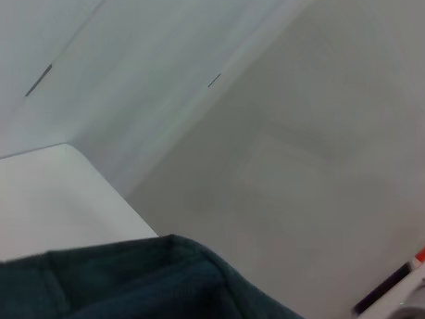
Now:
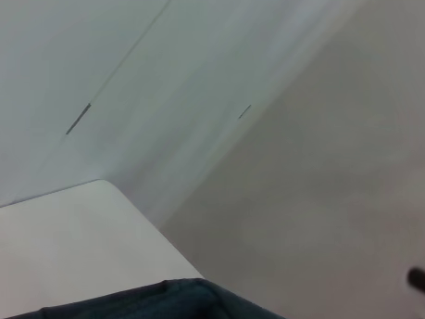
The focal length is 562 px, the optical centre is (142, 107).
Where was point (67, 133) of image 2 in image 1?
[26, 96]
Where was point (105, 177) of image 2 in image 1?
[67, 142]
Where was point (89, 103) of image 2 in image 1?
[50, 64]
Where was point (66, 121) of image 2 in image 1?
[25, 82]
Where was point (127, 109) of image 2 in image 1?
[91, 73]
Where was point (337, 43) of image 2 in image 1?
[308, 15]
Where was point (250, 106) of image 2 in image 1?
[219, 75]
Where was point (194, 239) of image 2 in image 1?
[159, 206]
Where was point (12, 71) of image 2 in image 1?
out of view
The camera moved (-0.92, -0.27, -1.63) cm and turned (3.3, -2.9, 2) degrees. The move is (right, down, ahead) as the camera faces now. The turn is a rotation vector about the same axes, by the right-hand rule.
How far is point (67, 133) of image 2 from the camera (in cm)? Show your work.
In image 1: (26, 96)
Lens distortion: small
With the camera's turn undone = (26, 96) rotated by (-3.3, 2.9, -2) degrees = (56, 132)
Parallax in x = 56 - 67 = -11 px
Pixels from centre = 56 - 142 = -86 px
Depth = (focal length * move right - pixels from centre * move ahead) / parallax = (562 * (-0.92) - (-86) * (-1.63)) / (-11) = (-517.04 - 140.18) / (-11) = -657.22 / (-11) = 59.7 cm
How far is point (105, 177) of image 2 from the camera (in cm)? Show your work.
In image 1: (67, 142)
Lens distortion: small
With the camera's turn undone = (67, 142) rotated by (-3.3, 2.9, -2) degrees = (97, 176)
Parallax in x = 97 - 105 = -8 px, too small to triangulate
Depth: about 83.5 cm
